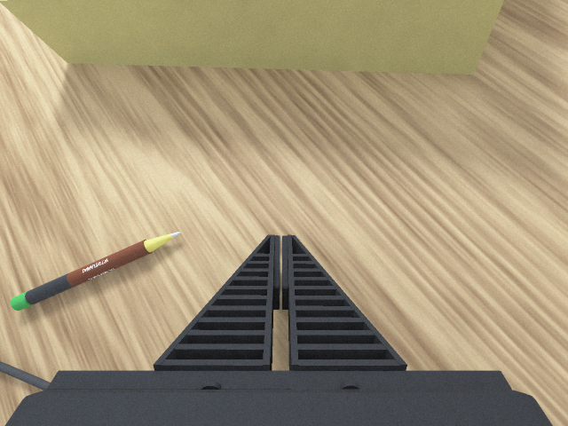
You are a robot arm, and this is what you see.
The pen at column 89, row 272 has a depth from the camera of 17.5 cm.
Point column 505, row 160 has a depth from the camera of 15.4 cm.
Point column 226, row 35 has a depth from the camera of 18.3 cm.
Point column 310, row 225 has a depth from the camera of 16.5 cm.
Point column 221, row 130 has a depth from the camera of 19.5 cm.
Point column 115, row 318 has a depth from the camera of 17.2 cm.
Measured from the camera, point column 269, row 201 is 17.4 cm away.
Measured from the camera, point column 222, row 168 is 18.6 cm away.
